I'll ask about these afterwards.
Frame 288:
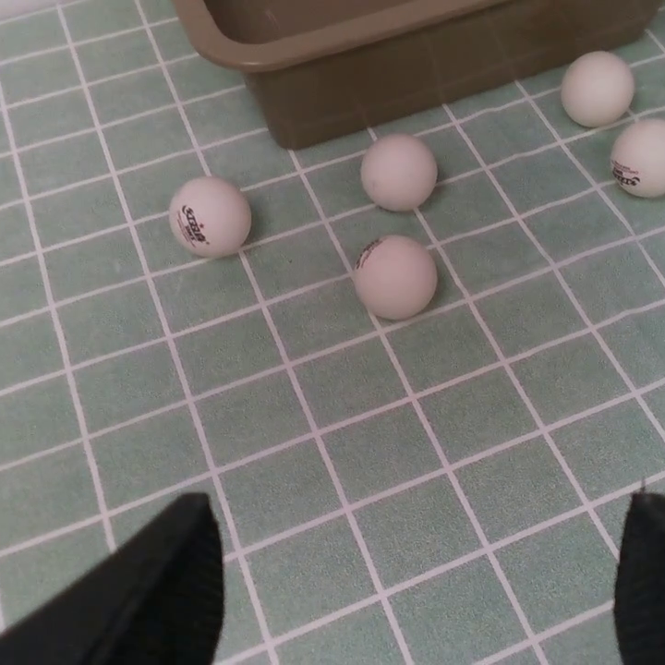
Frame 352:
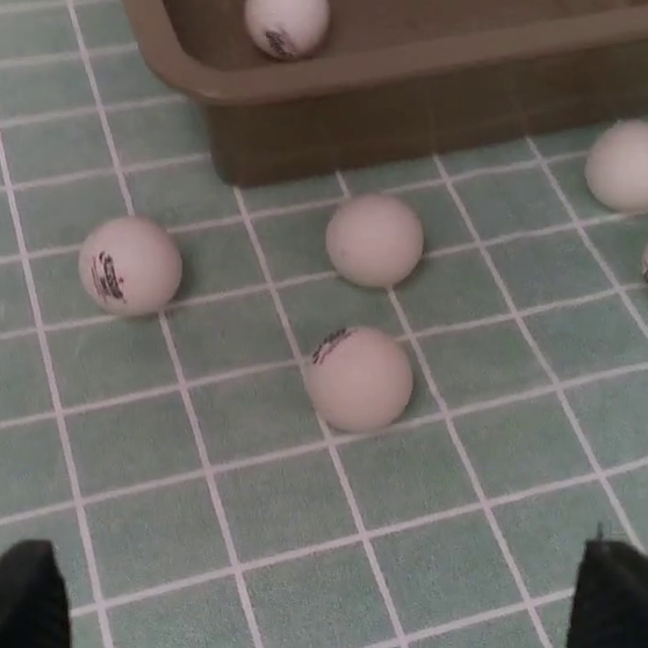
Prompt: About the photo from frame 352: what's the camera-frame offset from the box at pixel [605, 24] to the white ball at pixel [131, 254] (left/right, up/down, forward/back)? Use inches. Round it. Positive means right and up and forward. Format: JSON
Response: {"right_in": -7, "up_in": -4, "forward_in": -1}

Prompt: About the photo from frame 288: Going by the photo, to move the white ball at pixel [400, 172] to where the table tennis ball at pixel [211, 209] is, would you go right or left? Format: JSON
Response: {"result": "left"}

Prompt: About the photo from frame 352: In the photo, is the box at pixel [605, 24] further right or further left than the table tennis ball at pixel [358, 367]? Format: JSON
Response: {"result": "right"}

